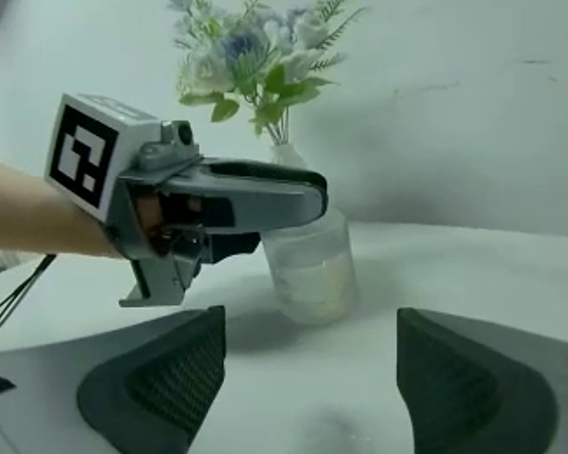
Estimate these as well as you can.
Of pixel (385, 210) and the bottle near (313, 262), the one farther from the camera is pixel (385, 210).
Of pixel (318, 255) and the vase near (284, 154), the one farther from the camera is the vase near (284, 154).
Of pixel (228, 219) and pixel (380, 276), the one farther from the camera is pixel (380, 276).
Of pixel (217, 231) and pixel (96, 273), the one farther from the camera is pixel (96, 273).
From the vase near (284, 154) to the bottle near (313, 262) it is 0.200 meters.
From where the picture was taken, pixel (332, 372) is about 0.194 meters away.
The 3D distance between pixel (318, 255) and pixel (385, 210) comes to 0.227 meters.
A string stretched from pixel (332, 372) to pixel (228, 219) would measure 0.141 meters.
